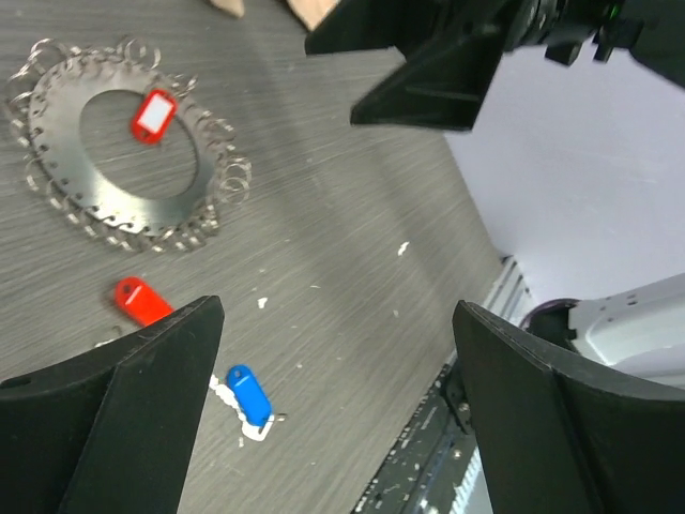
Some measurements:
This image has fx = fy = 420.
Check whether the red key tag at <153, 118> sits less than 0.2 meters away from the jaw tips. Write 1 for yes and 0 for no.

0

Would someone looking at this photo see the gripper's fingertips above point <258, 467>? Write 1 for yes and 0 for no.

1

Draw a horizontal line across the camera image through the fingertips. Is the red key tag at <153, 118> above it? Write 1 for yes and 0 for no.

1

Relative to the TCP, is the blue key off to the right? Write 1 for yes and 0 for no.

0

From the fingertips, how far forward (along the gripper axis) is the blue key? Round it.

about 0.03 meters

